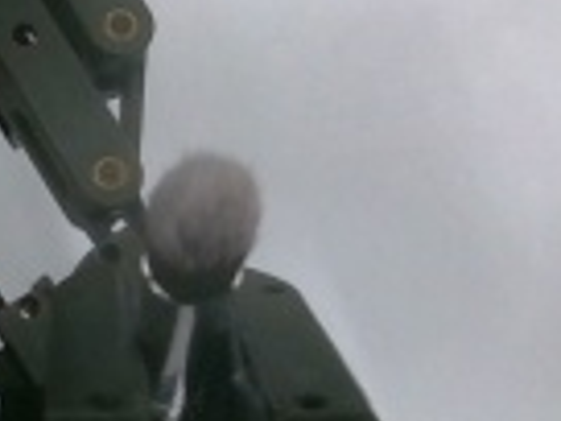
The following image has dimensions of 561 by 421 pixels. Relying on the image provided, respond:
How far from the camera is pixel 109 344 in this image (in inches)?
3.35

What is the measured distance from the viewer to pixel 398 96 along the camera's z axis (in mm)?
275

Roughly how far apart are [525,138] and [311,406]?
7.91 inches

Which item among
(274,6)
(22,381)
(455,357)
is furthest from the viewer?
(274,6)

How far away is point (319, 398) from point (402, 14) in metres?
0.224

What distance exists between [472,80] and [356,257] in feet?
0.211

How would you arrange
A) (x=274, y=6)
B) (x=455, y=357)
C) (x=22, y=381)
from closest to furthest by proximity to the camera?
(x=22, y=381) < (x=455, y=357) < (x=274, y=6)

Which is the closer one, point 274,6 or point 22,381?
point 22,381

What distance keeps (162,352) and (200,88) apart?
199 mm

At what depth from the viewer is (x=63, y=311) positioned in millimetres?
91

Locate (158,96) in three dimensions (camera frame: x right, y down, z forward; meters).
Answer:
(-0.039, -0.035, 0.281)

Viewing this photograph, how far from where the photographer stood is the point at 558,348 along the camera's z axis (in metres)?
0.237

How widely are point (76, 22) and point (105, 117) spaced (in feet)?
0.048

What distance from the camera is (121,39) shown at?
0.131 meters

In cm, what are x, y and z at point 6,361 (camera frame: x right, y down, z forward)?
(-3.9, 2.2, 12.3)

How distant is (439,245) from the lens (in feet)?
0.826

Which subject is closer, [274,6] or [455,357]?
[455,357]

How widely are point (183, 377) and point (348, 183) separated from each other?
17.4cm

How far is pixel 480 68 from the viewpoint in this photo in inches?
10.93

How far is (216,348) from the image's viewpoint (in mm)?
90

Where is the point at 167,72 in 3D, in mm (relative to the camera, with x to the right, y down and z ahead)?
(-37, -43, 286)

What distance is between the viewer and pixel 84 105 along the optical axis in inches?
5.05
